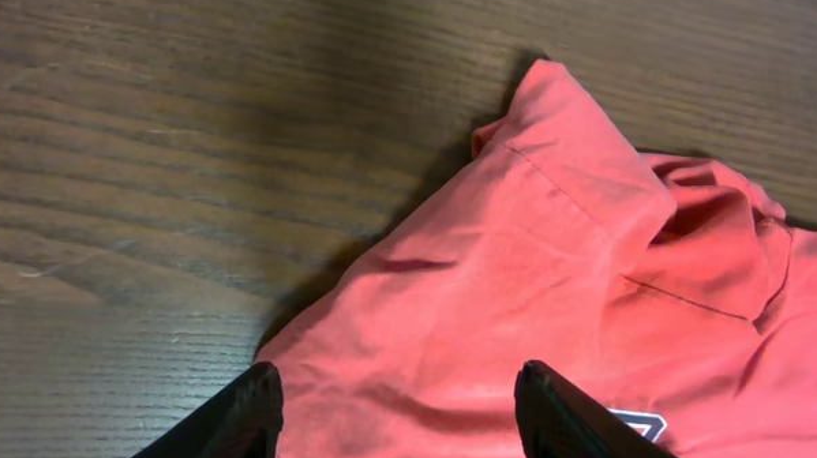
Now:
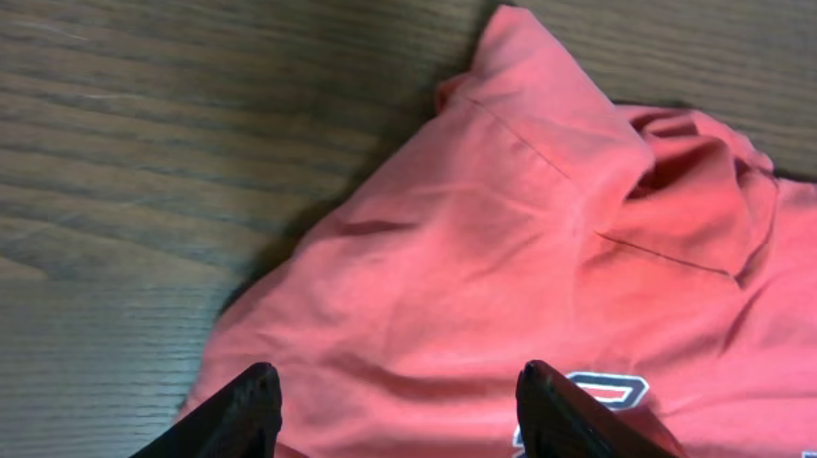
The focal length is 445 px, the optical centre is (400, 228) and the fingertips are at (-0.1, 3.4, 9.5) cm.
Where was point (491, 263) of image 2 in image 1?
[522, 302]
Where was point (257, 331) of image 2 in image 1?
[300, 361]
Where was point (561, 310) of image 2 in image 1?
[585, 348]
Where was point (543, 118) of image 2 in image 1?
[576, 167]
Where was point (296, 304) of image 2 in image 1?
[338, 336]
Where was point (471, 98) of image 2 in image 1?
[509, 146]
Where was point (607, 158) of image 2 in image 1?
[635, 206]
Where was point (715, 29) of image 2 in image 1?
[730, 83]
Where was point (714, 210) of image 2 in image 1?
[734, 257]
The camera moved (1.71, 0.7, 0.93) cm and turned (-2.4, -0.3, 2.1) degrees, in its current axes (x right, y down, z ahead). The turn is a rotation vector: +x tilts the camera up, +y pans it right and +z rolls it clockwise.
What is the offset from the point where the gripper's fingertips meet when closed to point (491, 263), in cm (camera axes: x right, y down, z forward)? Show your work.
In image 1: (522, 302)
Lens distortion: small
Without the rotation = (522, 302) rotated by (2.4, 0.3, -2.1) degrees = (526, 279)
Disparity in x = 526 − 491 = 35 px
Pixels from centre = 526 − 400 = 126 px
Depth = (focal length × move right − pixels from centre × move ahead) ÷ disparity = (445 × 1.71 − 126 × 0.93) ÷ 35 = (760.95 − 117.18) ÷ 35 = 643.77 ÷ 35 = 18.4 cm
Right of the camera = (x − centre x) × depth ÷ focal length = (491 − 400) × 18.4 ÷ 445 = 3.8 cm
Down from the camera = (y − centre y) × depth ÷ focal length = (263 − 228) × 18.4 ÷ 445 = 1.4 cm
From the fingertips = (right, down, depth) − fingertips = (3.8, 1.4, 18.4) − (-0.1, 3.4, 9.5) = (3.9, -2.0, 8.9) cm
Between the fingers? no
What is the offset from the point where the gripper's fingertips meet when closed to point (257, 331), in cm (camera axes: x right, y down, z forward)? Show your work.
In image 1: (300, 361)
Lens distortion: small
Without the rotation = (300, 361) rotated by (2.4, 0.3, -2.1) degrees = (308, 344)
Disparity in x = 308 − 257 = 51 px
Pixels from centre = 308 − 400 = -92 px
Depth = (focal length × move right − pixels from centre × move ahead) ÷ disparity = (445 × 1.71 − (-92) × 0.93) ÷ 51 = (760.95 − (-85.56)) ÷ 51 = 846.51 ÷ 51 = 16.6 cm
Right of the camera = (x − centre x) × depth ÷ focal length = (257 − 400) × 16.6 ÷ 445 = -5.3 cm
Down from the camera = (y − centre y) × depth ÷ focal length = (331 − 228) × 16.6 ÷ 445 = 3.8 cm
From the fingertips = (right, down, depth) − fingertips = (-5.3, 3.8, 16.6) − (-0.1, 3.4, 9.5) = (-5.2, 0.4, 7.1) cm
Between the fingers? no
